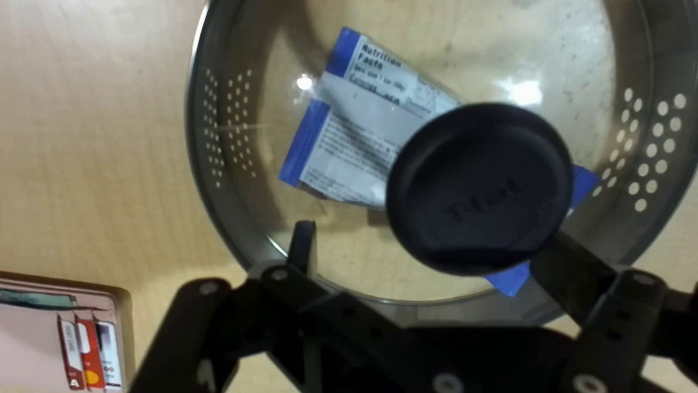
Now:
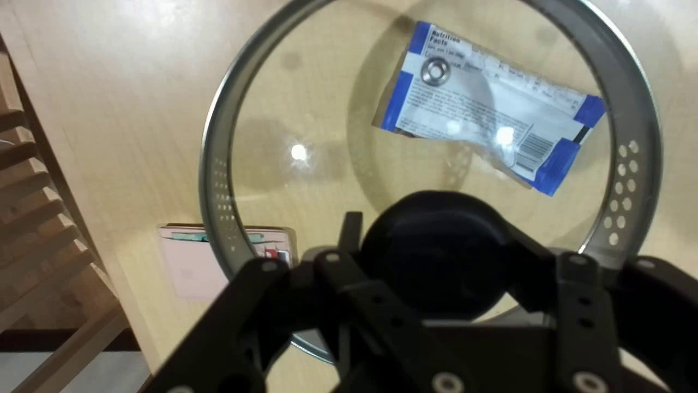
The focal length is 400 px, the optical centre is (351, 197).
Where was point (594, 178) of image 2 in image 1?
hidden
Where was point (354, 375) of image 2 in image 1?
on the gripper
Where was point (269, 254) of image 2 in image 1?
[83, 326]
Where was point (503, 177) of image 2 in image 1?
hidden
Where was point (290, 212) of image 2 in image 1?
[123, 265]
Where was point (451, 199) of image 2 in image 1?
moved
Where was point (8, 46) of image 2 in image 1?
out of view
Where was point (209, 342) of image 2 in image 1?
on the gripper
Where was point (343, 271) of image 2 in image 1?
on the gripper
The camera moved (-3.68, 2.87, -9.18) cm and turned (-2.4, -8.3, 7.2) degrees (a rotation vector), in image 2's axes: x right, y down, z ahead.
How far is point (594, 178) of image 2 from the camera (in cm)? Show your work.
Match in image 1: hidden, so can't triangulate
Depth by eye ≈ 29.4 cm
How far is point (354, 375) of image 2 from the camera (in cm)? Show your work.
Match in image 1: it moves with the camera, so can't triangulate
Depth by eye ≈ 8.3 cm
